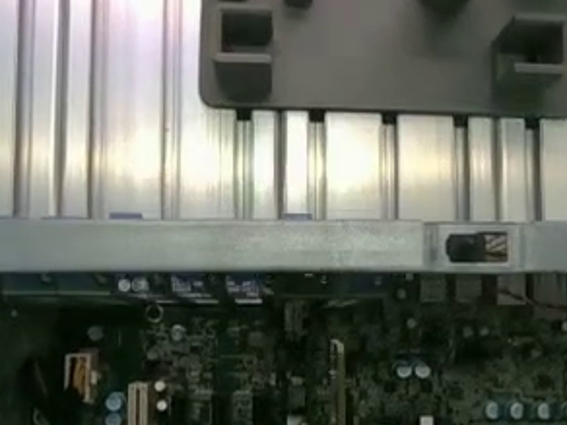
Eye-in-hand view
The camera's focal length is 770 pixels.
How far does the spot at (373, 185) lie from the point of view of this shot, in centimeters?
42.2 cm
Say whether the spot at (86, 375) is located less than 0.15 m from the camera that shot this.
nope
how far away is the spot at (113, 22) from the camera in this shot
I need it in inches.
17.1 in
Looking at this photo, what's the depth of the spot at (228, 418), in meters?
0.379 m
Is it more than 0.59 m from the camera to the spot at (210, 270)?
nope
